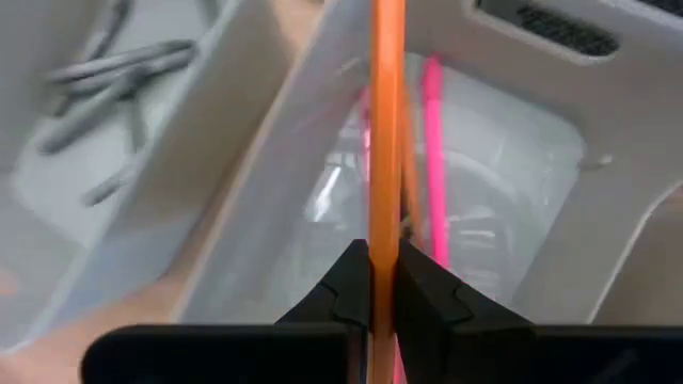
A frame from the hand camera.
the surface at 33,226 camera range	0.206 meters.
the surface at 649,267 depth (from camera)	0.133 meters.
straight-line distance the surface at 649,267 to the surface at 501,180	0.070 meters.
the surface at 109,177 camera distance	0.212 meters.
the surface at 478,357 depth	0.047 meters.
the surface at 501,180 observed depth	0.182 meters.
